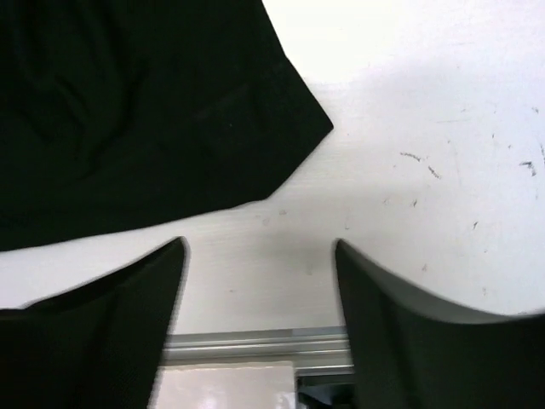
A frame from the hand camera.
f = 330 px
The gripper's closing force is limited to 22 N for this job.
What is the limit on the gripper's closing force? 22 N
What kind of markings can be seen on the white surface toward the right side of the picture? small dark scuffs and scratches
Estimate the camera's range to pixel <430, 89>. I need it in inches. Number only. 9
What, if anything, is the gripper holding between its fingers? nothing
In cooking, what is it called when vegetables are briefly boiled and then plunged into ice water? blanching
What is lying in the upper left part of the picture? a piece of dark fabric
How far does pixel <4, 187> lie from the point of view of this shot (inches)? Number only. 10
